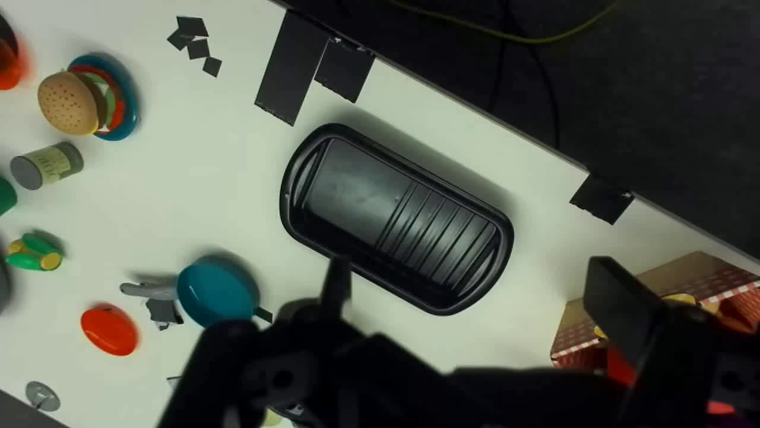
Query: The toy burger at <78, 100> to the black grill pan at <394, 217>, how far? Round it. Reply in plain English.
Result: Taking depth into account, the toy burger at <78, 100> and the black grill pan at <394, 217> are 36 cm apart.
